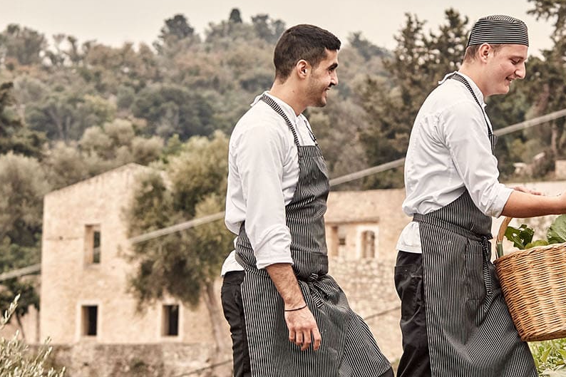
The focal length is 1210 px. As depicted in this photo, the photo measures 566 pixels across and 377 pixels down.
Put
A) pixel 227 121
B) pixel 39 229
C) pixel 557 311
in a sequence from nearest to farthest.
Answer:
pixel 557 311 → pixel 39 229 → pixel 227 121

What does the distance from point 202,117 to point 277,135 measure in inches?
2687

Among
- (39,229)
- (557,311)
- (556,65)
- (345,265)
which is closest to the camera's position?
(557,311)

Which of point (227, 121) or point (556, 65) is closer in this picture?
point (556, 65)

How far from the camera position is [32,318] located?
42.6 metres

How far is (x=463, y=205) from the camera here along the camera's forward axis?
420 cm

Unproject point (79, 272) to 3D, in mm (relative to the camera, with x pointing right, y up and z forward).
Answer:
(-6335, -2610, 38946)

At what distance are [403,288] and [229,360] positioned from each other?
2693 centimetres

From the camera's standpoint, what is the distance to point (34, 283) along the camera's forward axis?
42555mm

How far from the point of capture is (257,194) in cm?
405

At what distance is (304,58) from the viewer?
13.7 feet

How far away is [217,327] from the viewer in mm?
36586

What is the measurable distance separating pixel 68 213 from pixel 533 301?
36.2 m

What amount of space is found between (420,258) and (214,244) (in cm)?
3169

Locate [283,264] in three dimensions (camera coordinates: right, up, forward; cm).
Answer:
(0, -25, 401)

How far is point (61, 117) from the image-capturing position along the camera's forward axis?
241 ft

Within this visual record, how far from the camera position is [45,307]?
131 ft

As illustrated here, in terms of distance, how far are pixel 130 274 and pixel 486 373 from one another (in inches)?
1318

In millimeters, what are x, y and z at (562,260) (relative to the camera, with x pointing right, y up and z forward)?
(939, -244, 4012)

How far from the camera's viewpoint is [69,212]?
39.4 metres

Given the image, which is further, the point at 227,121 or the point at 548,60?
the point at 227,121

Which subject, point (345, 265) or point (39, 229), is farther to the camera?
point (39, 229)

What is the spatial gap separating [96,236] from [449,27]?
13749 mm
